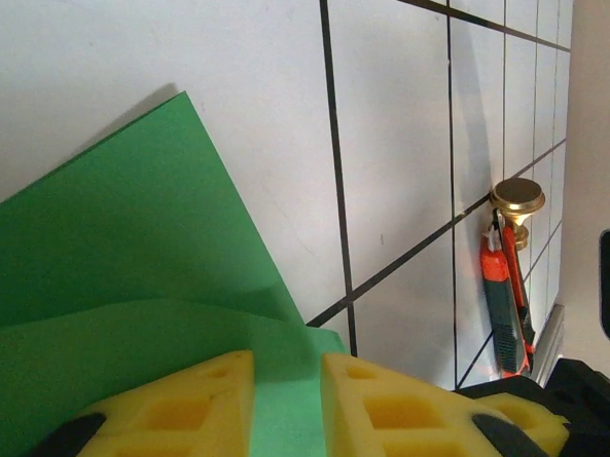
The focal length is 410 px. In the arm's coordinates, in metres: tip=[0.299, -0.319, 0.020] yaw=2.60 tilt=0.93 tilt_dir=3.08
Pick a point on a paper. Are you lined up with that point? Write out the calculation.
Paper: at (137, 242)
Going straight down, the gripper lands at: (260, 363)
Gap right in the image ≈ -0.029 m
Gap up in the image ≈ 0.032 m
Image right, in the arm's axes = (cos(yaw), sin(yaw)) = (cos(2.60), sin(2.60)) = (-0.857, 0.516)
Image up, in the arm's axes = (-sin(yaw), cos(yaw)) = (-0.516, -0.857)
Move = gap right × image right + gap up × image up = -0.029 × (-0.857, 0.516) + 0.032 × (-0.516, -0.857) = (0.008, -0.042) m
Goal = tip + move = (0.299, -0.319) + (0.008, -0.042) = (0.307, -0.361) m
Distance to move = √(0.008² + (-0.042)²) = 0.043 m
Lined up (within 0.02 m)? 0.043 ≥ 0.02, so no
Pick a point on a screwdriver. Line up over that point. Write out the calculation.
Screwdriver: at (502, 304)
Going straight down, the gripper lands at: (260, 363)
Gap right in the image ≈ 0.217 m
Gap up in the image ≈ -0.031 m (as if seen from straight overhead; perspective puts the point's pixel above the landing spot)
Image right, in the arm's axes = (cos(yaw), sin(yaw)) = (cos(2.60), sin(2.60)) = (-0.857, 0.516)
Image up, in the arm's axes = (-sin(yaw), cos(yaw)) = (-0.516, -0.857)
Move = gap right × image right + gap up × image up = 0.217 × (-0.857, 0.516) + (-0.031) × (-0.516, -0.857) = (-0.170, 0.139) m
Goal = tip + move = (0.299, -0.319) + (-0.170, 0.139) = (0.129, -0.180) m
Distance to move = √((-0.170)² + 0.139²) = 0.220 m
Already lined up (within 0.02 m)? 0.220 ≥ 0.02, so no
